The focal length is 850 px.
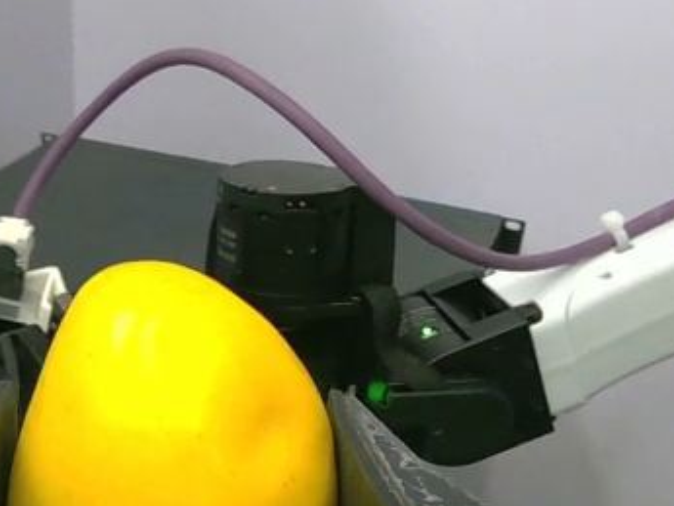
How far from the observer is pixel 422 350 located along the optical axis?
14.56 inches

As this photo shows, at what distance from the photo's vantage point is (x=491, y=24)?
767mm

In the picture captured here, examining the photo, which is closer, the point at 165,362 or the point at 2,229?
the point at 165,362

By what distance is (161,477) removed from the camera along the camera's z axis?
0.359 feet

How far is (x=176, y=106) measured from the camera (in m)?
0.90

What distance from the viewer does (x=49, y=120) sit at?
90.3 centimetres

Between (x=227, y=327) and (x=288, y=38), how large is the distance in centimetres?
73.9

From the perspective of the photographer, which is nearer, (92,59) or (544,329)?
(544,329)

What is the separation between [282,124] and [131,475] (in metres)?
0.77

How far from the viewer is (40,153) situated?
787mm

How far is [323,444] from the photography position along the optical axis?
0.415 ft

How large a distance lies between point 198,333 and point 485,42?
695mm

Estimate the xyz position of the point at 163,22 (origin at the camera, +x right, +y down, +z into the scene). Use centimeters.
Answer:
(-18.1, -23.7, 87.0)

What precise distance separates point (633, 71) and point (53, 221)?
0.49 metres

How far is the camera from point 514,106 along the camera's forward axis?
77.9cm

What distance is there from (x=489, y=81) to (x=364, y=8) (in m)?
0.13

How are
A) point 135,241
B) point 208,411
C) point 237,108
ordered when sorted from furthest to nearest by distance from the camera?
1. point 237,108
2. point 135,241
3. point 208,411

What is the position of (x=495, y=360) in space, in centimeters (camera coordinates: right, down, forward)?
(6.6, 4.6, 37.0)

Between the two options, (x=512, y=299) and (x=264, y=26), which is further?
(x=264, y=26)

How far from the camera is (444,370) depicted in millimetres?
365

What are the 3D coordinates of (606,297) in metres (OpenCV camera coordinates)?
(0.113, 0.020, 0.380)

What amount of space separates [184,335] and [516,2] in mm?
694

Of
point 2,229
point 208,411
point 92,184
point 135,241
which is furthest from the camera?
point 92,184
